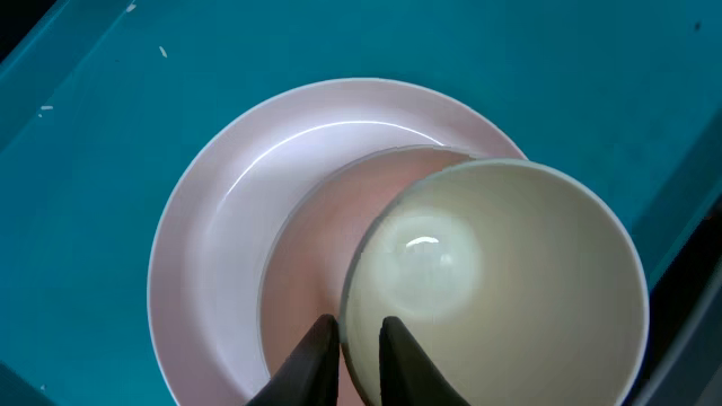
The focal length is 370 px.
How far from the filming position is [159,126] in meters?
0.182

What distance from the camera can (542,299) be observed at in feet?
0.379

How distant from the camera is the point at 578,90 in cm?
18.9

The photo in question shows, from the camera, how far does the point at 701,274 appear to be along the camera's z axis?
16.1cm

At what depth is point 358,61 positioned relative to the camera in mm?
187

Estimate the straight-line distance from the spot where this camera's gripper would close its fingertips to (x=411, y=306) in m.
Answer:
0.067

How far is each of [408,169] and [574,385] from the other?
0.101 metres

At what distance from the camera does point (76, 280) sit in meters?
0.177

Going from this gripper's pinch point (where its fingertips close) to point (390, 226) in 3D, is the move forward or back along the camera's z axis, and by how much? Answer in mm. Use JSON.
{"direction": "forward", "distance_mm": 58}

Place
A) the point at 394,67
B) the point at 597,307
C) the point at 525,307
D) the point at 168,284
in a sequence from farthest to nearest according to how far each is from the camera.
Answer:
1. the point at 394,67
2. the point at 168,284
3. the point at 525,307
4. the point at 597,307

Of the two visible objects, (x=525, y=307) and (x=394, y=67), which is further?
(x=394, y=67)

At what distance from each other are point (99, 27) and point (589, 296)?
23.7 cm

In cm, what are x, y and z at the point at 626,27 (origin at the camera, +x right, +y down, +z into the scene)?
(14.2, -9.2, 19.1)

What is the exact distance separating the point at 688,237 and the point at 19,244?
324 millimetres

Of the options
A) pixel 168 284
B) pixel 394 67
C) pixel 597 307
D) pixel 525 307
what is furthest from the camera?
pixel 394 67

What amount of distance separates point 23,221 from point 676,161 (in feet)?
1.085

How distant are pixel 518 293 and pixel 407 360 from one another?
73 mm

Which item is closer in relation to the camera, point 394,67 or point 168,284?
point 168,284

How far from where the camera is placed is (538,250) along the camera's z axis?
0.114 m

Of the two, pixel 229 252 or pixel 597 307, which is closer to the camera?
pixel 597 307

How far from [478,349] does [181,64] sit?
0.617 feet

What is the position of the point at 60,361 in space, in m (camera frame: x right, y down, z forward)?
(-0.144, 0.077, 0.175)

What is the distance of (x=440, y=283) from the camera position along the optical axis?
0.506 feet

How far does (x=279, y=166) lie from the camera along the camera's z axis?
17.5cm

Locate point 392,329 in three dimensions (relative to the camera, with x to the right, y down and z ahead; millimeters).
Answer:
(8, 29, 82)

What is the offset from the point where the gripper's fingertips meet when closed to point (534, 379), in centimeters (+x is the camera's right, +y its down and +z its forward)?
(5.3, 1.9, 1.4)

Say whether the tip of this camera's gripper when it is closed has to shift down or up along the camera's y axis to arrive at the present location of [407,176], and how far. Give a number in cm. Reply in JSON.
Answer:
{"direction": "up", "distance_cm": 4.6}
